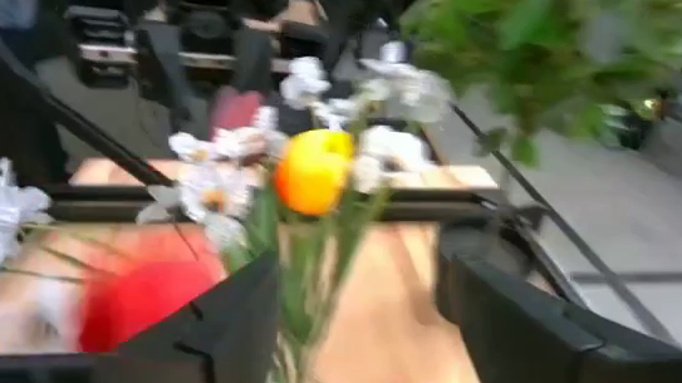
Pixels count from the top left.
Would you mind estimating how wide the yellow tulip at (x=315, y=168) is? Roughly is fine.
Approx. 3 cm
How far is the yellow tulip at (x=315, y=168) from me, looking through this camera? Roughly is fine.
Approx. 17 cm
